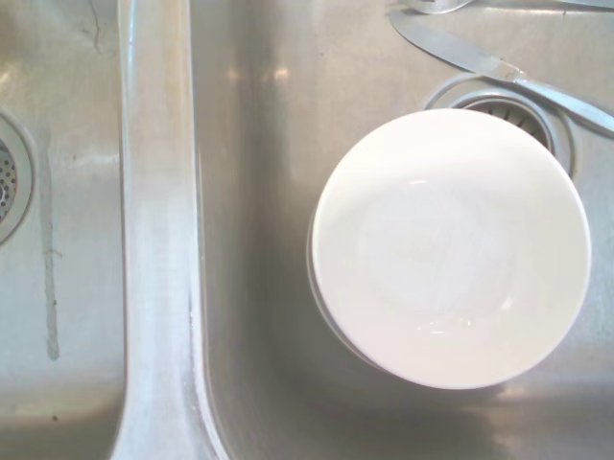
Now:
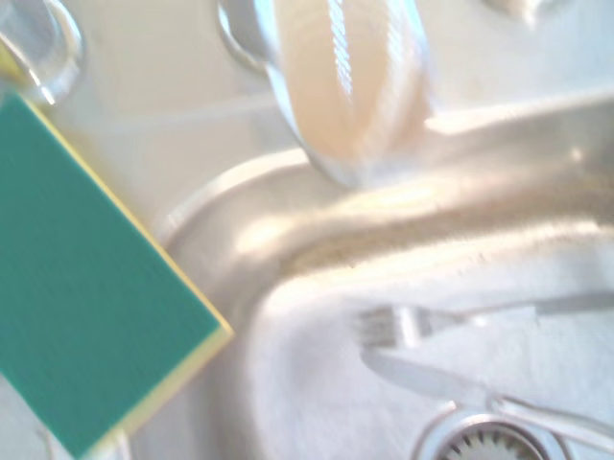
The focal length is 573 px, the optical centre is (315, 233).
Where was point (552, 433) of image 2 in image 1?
[559, 117]
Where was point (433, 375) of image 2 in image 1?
[455, 45]
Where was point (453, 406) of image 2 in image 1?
[469, 76]
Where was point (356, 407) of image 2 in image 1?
[376, 62]
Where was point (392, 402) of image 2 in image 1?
[411, 64]
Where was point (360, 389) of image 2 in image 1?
[383, 45]
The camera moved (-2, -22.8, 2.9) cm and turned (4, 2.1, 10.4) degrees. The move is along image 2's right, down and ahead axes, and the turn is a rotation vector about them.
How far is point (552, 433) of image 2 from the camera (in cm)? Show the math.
Match in image 1: (559, 117)
Lens distortion: small
Corrected for the turn = (559, 117) rotated by (-4, -2.1, -10.4) degrees = (511, 120)
Parallax in y = 120 − 433 = -313 px
Pixels from centre = 120 − 233 = -113 px
Depth = (focal length × move down − pixels from centre × move ahead) / parallax = (573 × (-22.8) − (-113) × 2.9) / (-313) = (-13064.4 − (-327.7)) / (-313) = -12736.7 / (-313) = 40.7 cm
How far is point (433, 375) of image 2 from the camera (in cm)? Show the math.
Match in image 1: (455, 45)
Lens distortion: small
Corrected for the turn = (455, 45) rotated by (-4, -2.1, -10.4) degrees = (399, 70)
Parallax in y = 70 − 375 = -305 px
Pixels from centre = 70 − 233 = -163 px
Depth = (focal length × move down − pixels from centre × move ahead) / parallax = (573 × (-22.8) − (-163) × 2.9) / (-305) = (-13064.4 − (-472.7)) / (-305) = -12591.7 / (-305) = 41.3 cm
